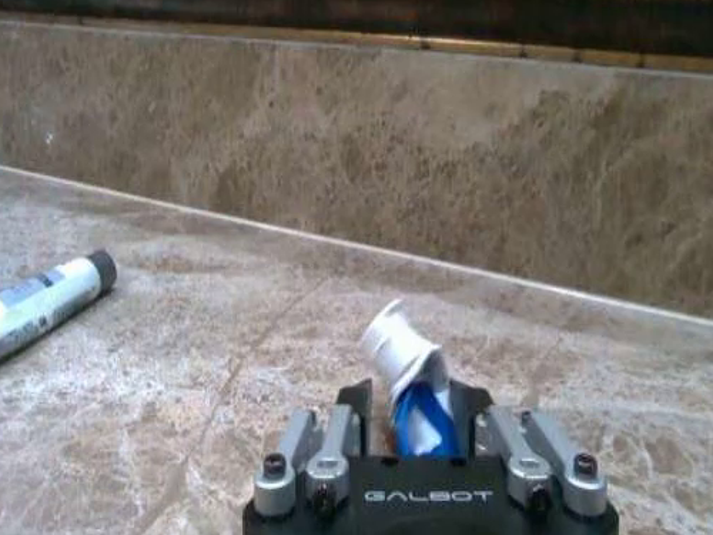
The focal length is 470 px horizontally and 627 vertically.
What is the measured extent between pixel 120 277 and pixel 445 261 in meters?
0.244

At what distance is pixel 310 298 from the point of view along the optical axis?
327mm

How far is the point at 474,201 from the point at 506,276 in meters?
0.050

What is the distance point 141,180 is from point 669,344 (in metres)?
0.469

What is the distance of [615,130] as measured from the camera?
0.300 meters

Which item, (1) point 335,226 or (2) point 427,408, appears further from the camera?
(1) point 335,226

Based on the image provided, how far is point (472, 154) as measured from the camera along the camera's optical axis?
0.342m

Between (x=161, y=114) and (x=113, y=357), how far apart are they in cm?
23.4

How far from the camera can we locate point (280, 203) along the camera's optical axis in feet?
1.375

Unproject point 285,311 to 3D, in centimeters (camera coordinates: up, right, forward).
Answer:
(-2.2, -4.6, 31.3)

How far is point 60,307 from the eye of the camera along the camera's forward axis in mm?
293

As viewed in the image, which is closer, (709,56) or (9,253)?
(709,56)

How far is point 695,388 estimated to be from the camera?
25.0 cm

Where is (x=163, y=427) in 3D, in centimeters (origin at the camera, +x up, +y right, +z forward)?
(-5.7, -9.1, 22.8)

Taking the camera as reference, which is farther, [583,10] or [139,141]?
[139,141]

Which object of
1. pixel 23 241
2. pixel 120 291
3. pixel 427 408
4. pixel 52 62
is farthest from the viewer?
pixel 52 62

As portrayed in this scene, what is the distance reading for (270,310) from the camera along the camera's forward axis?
1.033 feet

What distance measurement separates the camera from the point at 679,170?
291mm

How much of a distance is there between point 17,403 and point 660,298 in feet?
1.279

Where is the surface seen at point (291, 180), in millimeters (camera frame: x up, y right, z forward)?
(57, -56, 408)

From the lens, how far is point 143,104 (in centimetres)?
45.4

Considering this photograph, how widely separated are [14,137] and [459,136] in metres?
0.499

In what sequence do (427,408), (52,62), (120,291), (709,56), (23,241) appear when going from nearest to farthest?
1. (427,408)
2. (709,56)
3. (120,291)
4. (23,241)
5. (52,62)
